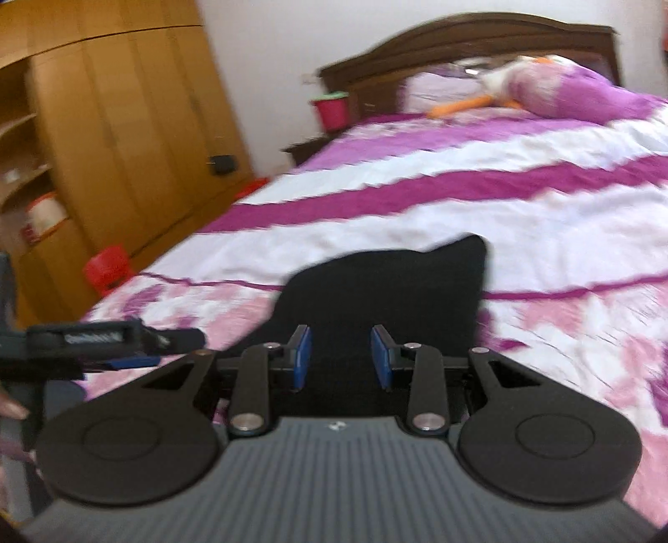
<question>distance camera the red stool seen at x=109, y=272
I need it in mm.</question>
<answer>1392 millimetres</answer>
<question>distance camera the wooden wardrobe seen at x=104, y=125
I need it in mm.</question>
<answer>1433 millimetres</answer>
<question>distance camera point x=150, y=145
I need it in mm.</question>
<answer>1771 millimetres</answer>
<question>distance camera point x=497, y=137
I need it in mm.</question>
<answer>729 millimetres</answer>
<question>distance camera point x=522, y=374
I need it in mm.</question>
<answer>71 millimetres</answer>
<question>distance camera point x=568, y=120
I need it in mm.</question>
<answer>683 millimetres</answer>
